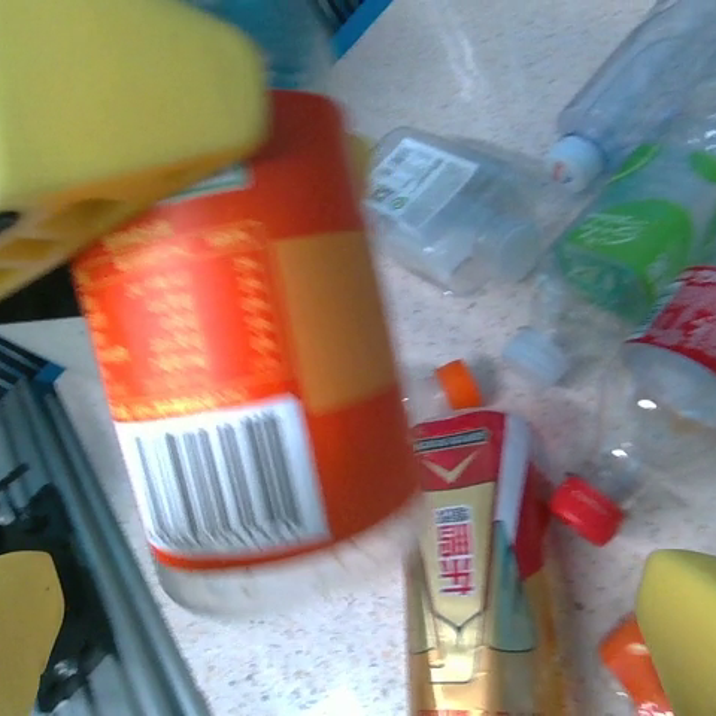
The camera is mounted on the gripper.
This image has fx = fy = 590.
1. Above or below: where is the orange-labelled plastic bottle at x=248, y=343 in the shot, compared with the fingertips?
The orange-labelled plastic bottle at x=248, y=343 appears above the fingertips in the shot.
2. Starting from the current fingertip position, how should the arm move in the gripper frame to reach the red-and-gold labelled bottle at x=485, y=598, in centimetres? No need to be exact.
Shift 6 centimetres right, 11 centimetres down and 10 centimetres forward.
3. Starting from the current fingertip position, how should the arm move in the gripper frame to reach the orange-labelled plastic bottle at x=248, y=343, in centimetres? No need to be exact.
Shift 2 centimetres left, 3 centimetres up and 2 centimetres forward.
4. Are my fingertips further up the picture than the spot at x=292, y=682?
Yes.
